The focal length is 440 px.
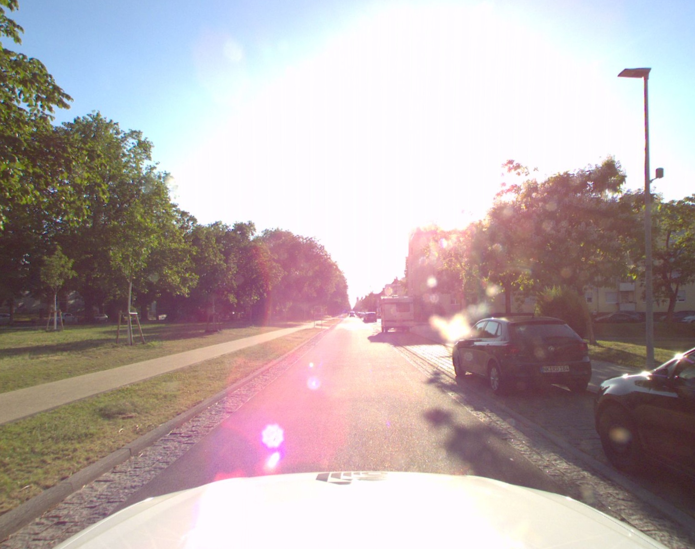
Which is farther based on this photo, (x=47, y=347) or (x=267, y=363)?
(x=47, y=347)

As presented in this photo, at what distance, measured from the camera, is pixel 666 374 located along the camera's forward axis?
3.49 meters

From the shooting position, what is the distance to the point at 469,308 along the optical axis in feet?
218

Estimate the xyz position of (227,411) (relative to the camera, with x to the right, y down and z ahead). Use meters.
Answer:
(-1.94, 2.19, 6.95)

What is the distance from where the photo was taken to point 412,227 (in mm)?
72387

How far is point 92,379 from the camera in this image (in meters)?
9.26

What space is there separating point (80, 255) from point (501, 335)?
43384mm

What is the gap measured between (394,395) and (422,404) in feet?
2.73

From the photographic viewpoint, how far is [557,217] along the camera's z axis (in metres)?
14.8

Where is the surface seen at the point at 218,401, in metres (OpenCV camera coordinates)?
(-2.34, 2.27, 7.78)

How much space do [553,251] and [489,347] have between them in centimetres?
819

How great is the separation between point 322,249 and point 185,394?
57.9 m

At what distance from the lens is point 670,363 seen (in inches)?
143

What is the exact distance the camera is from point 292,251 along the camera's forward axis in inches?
2436

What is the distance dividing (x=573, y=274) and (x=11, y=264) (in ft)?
140

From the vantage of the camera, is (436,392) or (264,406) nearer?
(264,406)

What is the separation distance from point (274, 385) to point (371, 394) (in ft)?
8.39

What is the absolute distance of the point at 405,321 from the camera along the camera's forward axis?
3166 centimetres

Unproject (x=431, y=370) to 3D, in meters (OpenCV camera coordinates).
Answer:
(2.26, 2.58, 11.74)

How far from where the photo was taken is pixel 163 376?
9768mm

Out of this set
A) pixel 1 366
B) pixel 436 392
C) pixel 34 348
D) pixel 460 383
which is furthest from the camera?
pixel 34 348

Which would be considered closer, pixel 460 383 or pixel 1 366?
pixel 460 383

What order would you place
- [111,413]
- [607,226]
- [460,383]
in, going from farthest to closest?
[607,226] → [460,383] → [111,413]
